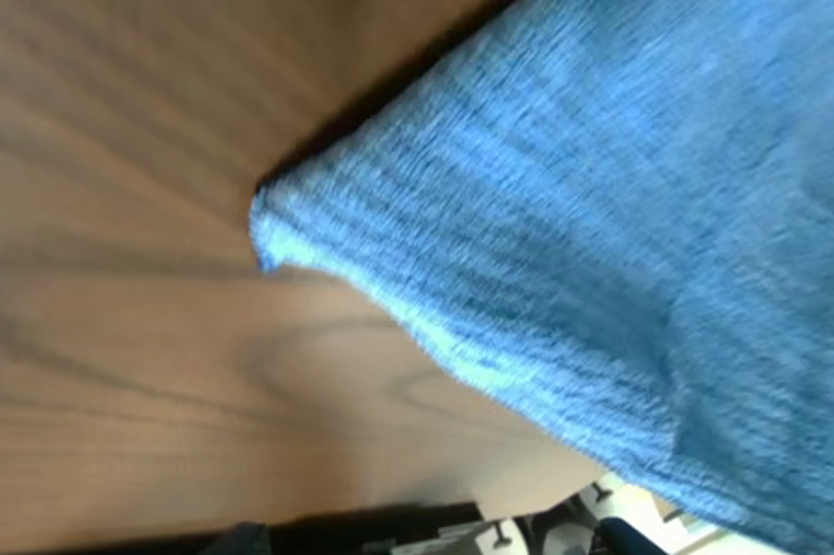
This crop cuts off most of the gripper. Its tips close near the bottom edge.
Query: Which ways, and how much each, should the gripper shift so its fingertips land on the blue cloth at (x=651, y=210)?
Result: That's 7.4 cm right, 2.4 cm up and 11.9 cm forward.
